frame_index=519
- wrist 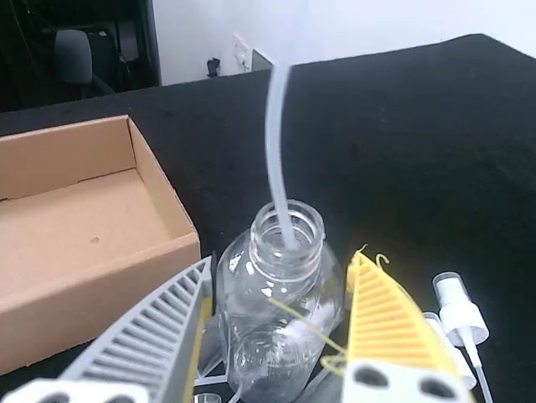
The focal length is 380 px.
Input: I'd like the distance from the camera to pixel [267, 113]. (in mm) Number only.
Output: 441
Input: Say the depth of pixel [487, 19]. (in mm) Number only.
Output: 663
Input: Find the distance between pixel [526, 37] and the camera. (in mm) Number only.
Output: 622
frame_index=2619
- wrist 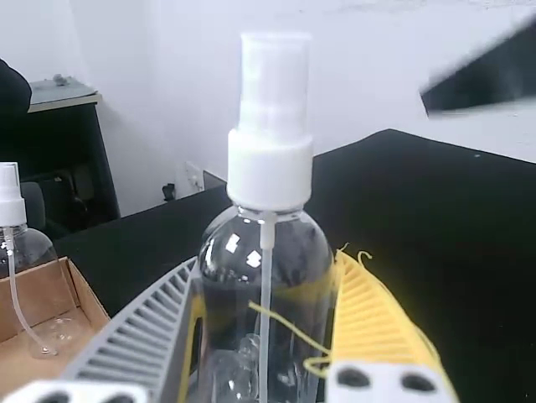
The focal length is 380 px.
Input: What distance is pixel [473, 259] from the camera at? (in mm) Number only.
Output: 392
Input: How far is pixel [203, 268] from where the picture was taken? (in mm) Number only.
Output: 113
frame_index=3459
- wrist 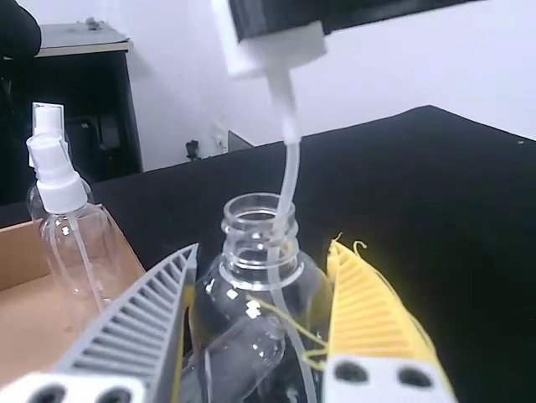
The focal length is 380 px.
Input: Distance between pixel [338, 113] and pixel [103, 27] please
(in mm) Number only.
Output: 1017
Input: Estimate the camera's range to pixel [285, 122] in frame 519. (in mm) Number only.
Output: 429
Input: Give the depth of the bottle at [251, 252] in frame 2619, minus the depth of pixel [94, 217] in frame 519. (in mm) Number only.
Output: -193
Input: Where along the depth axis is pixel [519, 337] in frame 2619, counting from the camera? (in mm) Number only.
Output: 297
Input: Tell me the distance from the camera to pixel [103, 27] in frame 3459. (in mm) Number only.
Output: 1460
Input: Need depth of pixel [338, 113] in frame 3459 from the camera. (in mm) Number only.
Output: 997
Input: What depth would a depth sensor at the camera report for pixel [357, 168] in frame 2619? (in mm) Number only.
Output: 630
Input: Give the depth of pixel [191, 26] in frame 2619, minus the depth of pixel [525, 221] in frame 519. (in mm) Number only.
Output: 930
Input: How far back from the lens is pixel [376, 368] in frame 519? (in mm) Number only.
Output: 76
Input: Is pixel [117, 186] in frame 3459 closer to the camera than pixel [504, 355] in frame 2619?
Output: No
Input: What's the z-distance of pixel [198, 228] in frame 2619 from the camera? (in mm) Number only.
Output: 476
